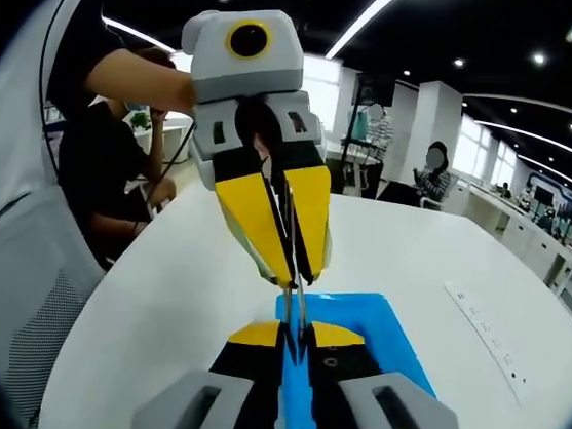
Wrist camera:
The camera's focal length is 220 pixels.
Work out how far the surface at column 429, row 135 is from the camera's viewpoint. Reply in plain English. Looks like 315.6 centimetres.
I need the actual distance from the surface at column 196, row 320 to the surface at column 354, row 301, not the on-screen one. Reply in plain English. Looks like 17.9 centimetres.
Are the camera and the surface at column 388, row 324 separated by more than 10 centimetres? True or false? true
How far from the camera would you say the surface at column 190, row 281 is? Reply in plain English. About 26.5 centimetres from the camera.
